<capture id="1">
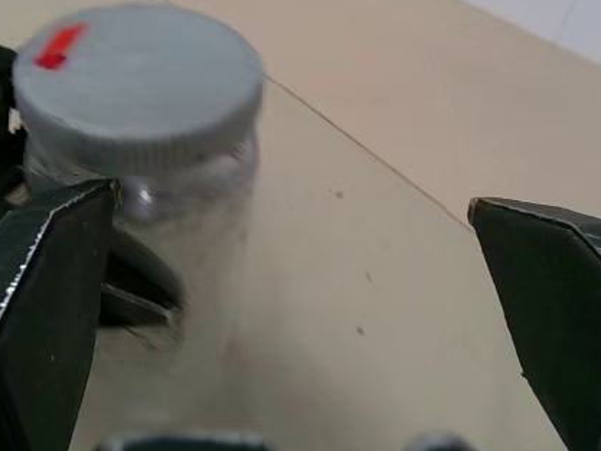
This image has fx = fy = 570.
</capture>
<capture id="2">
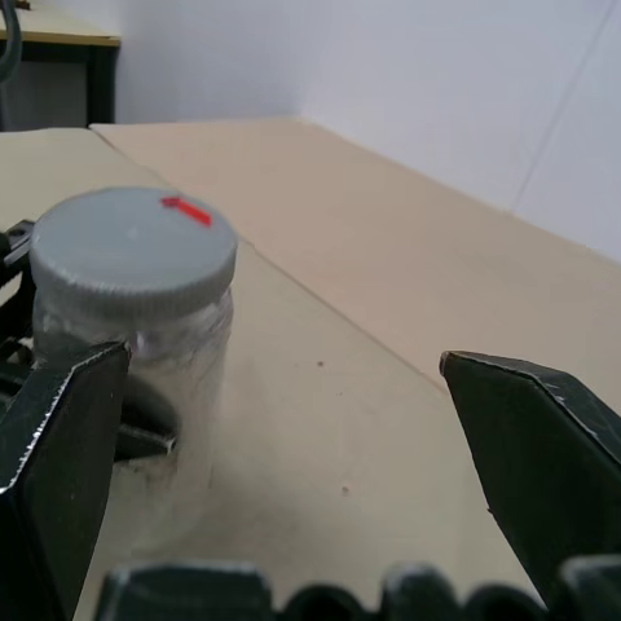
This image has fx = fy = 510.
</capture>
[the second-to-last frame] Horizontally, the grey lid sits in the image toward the left.
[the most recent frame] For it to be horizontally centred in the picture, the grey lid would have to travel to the right.
